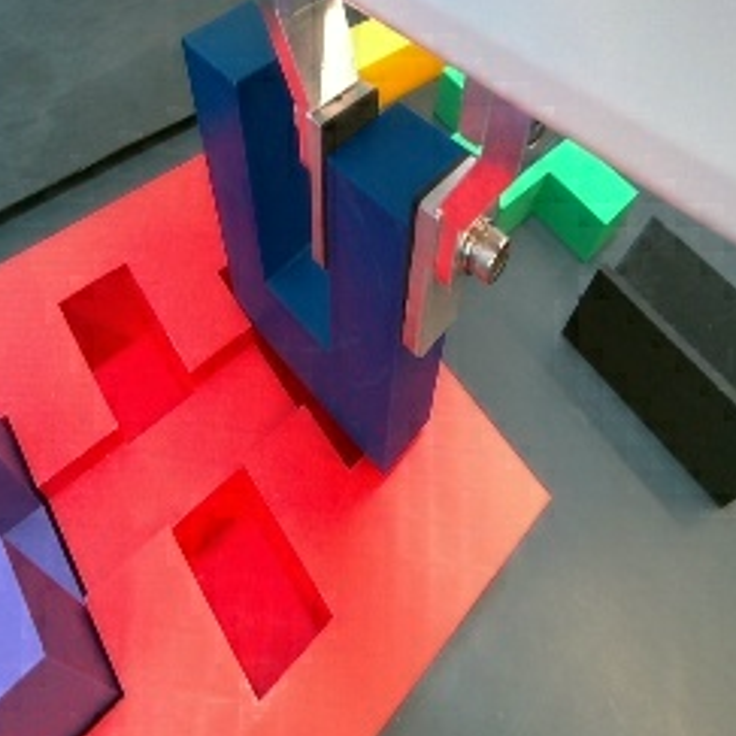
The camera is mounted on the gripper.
> what depth is the surface at (425,449) at
Give it in inches. Round it. Format: JSON
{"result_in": 8}
> Report the depth value at the surface at (10,274). Give it in inches. Round it. Format: JSON
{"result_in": 9}
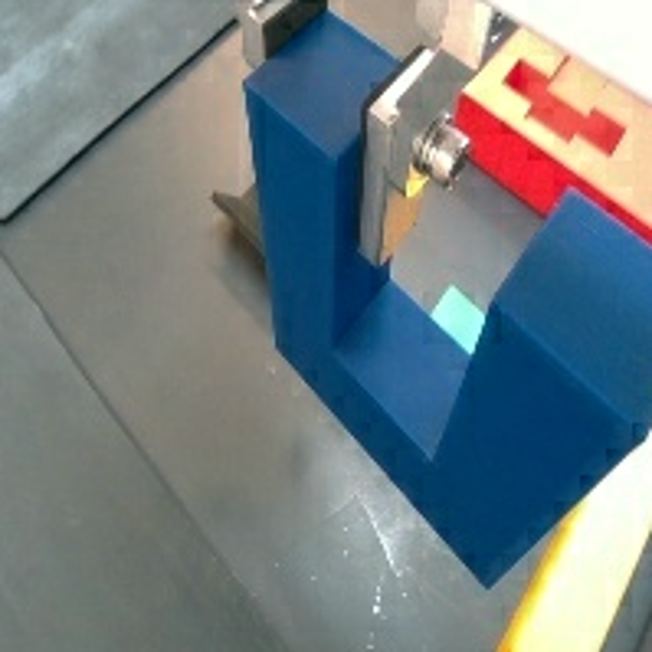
> what depth is the surface at (113,512) at
Give it in inches. Round it. Format: JSON
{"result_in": 13}
> Report the depth value at the surface at (476,289). Give it in inches. Round it. Format: JSON
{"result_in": 17}
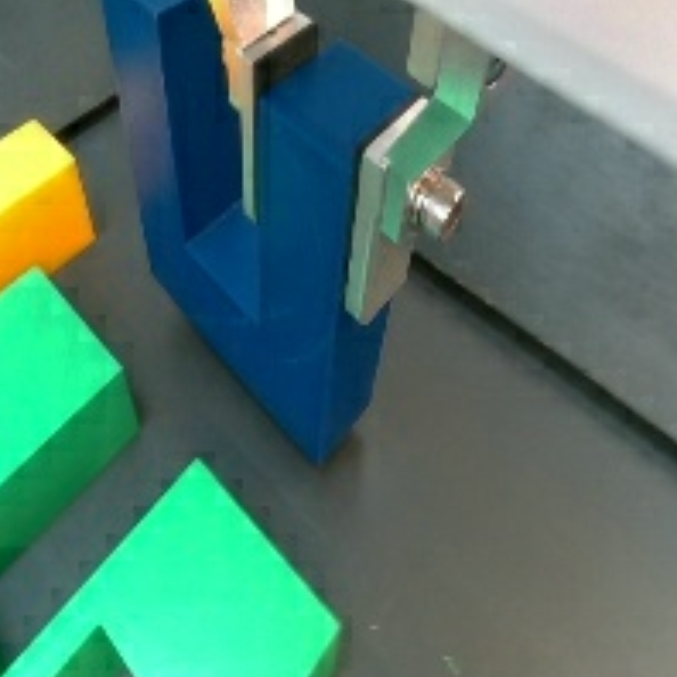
> what depth is the surface at (261,418) at
Give it in inches. Round it. Format: JSON
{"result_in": 8}
> Report the depth value at the surface at (473,559). Give it in inches. Round it. Format: JSON
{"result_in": 8}
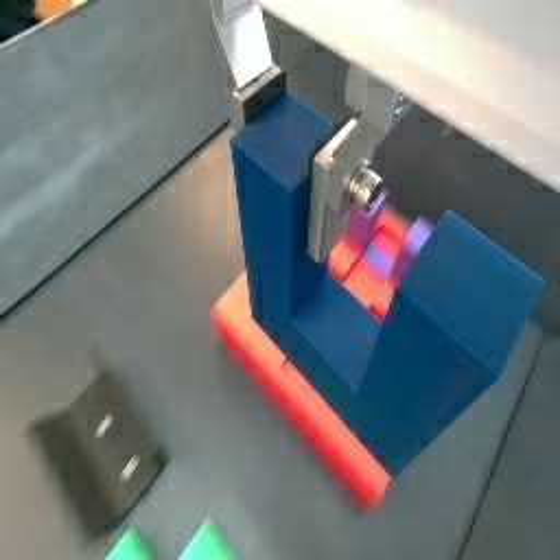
> what depth is the surface at (134,324) at
Give it in inches. Round it. Format: JSON
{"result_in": 17}
> Report the depth value at the surface at (451,541). Give it in inches. Round it. Format: JSON
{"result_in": 14}
